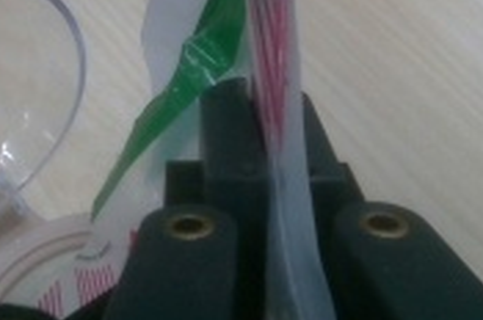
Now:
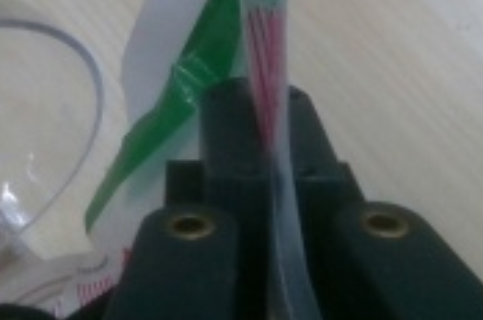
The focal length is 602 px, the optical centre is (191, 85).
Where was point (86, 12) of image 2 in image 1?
[99, 1]
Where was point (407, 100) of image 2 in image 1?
[425, 69]
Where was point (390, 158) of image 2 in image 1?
[409, 127]
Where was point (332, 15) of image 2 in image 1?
out of view
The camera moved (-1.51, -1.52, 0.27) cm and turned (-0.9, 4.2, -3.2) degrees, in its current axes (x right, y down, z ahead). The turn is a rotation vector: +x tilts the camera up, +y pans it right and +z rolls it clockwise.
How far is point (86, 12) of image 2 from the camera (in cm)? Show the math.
Same point in image 1: (99, 1)
Lens distortion: small
Corrected for the turn = (99, 1) rotated by (0.9, -4.2, 3.2) degrees = (58, -16)
Disparity in x = 58 - 86 = -28 px
Pixels from centre = 58 - 191 = -133 px
Depth = (focal length × move right - pixels from centre × move ahead) / disparity = (602 × (-1.51) - (-133) × 0.27) / (-28) = (-909.02 - (-35.91)) / (-28) = -873.11 / (-28) = 31.2 cm
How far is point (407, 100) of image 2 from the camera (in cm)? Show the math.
Same point in image 1: (425, 69)
Lens distortion: small
Corrected for the turn = (425, 69) rotated by (0.9, -4.2, 3.2) degrees = (376, 72)
Disparity in x = 376 - 407 = -31 px
Pixels from centre = 376 - 191 = 185 px
Depth = (focal length × move right - pixels from centre × move ahead) / disparity = (602 × (-1.51) - 185 × 0.27) / (-31) = (-909.02 - 49.95) / (-31) = -958.97 / (-31) = 30.9 cm
